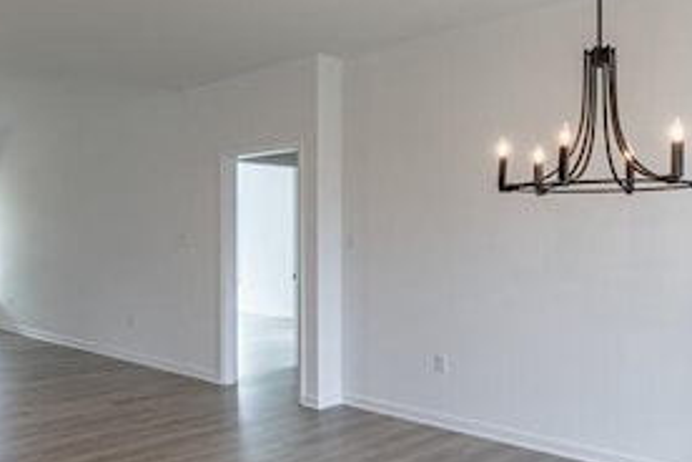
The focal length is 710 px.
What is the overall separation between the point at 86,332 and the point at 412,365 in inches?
168

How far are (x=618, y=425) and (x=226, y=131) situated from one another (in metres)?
3.68

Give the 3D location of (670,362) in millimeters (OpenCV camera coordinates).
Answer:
(1678, 698, 3974)

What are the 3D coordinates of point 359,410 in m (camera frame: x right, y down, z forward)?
(0.07, 1.33, 5.27)

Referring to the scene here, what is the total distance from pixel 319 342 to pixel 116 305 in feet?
9.62

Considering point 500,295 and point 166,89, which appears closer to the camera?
point 500,295

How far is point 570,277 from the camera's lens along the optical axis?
4.31 m

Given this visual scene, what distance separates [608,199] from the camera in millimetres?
4167

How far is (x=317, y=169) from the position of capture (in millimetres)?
5290

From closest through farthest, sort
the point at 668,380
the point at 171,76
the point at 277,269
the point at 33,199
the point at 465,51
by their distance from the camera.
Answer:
the point at 668,380, the point at 465,51, the point at 171,76, the point at 33,199, the point at 277,269

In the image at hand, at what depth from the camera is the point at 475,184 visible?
4703mm

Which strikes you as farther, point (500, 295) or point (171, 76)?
point (171, 76)

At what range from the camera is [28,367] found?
6587 mm

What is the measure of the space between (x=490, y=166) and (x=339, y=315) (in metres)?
1.63

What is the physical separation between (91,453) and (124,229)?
3.43 meters

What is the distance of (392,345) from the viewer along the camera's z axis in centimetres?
516

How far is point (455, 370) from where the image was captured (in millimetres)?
4815

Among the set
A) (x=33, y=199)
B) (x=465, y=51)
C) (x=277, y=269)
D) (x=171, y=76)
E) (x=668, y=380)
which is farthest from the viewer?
(x=277, y=269)

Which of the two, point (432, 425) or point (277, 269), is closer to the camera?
point (432, 425)

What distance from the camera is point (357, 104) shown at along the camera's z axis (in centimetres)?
536

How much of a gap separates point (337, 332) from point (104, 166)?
3514 millimetres

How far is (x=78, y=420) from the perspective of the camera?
4.78 meters

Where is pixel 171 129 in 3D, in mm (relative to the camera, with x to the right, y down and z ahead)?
(-1671, -959, 6575)
